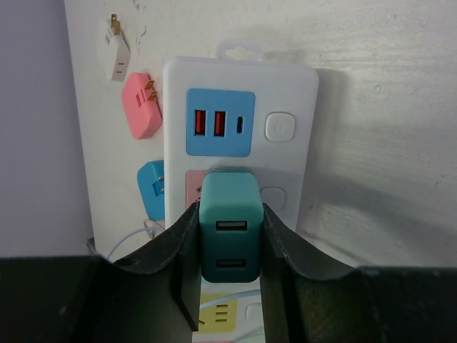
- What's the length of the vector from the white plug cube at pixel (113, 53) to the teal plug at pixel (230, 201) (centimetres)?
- 30 cm
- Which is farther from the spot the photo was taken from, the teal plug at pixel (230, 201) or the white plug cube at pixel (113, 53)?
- the white plug cube
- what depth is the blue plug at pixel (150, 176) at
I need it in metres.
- 0.31 m
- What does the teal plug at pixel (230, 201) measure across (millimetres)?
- 25 mm
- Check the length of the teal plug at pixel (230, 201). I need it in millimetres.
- 52 mm
